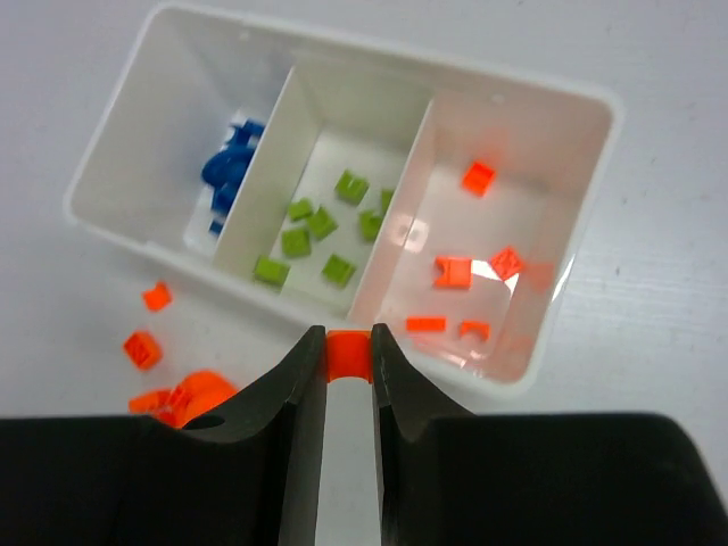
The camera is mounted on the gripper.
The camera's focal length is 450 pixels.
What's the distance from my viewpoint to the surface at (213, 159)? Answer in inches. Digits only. 11.7
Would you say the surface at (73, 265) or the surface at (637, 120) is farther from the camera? surface at (73, 265)
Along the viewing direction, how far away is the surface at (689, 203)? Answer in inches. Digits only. 10.4
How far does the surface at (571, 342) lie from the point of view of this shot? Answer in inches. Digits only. 10.5
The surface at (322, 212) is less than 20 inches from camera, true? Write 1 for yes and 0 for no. 1
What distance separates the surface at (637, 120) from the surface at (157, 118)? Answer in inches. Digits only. 11.9
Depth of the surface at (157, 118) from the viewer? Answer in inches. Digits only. 11.2
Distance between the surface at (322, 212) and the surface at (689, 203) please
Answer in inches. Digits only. 8.8
